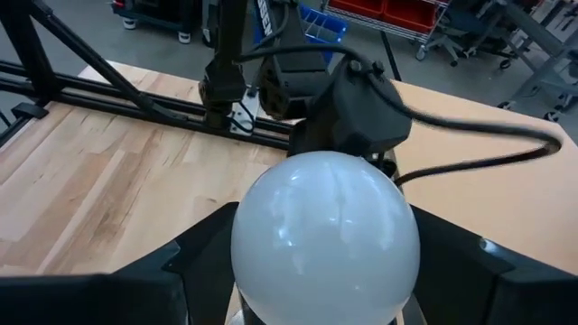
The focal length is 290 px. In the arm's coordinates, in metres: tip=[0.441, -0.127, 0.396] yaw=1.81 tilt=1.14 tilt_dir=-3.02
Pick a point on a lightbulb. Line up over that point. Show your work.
Lightbulb: pixel (326, 236)
Going straight down, the gripper lands at: (318, 213)
Error right in the picture ≈ -0.006 m (as if seen from straight overhead; perspective puts the point's pixel right of the landing spot)
Error up in the picture ≈ -0.021 m
Picture right, in the arm's axes = (cos(yaw), sin(yaw)) = (cos(1.81), sin(1.81)) = (-0.237, 0.972)
Picture up, in the arm's axes = (-sin(yaw), cos(yaw)) = (-0.972, -0.237)
Move = error right × picture right + error up × picture up = -0.006 × (-0.237, 0.972) + (-0.021) × (-0.972, -0.237) = (0.022, -0.001) m
Goal = tip + move = (0.441, -0.127) + (0.022, -0.001) = (0.463, -0.128) m
Distance to move = √(0.022² + (-0.001)²) = 0.022 m
Lined up already (within 0.02 m)? 0.022 ≥ 0.02, so no
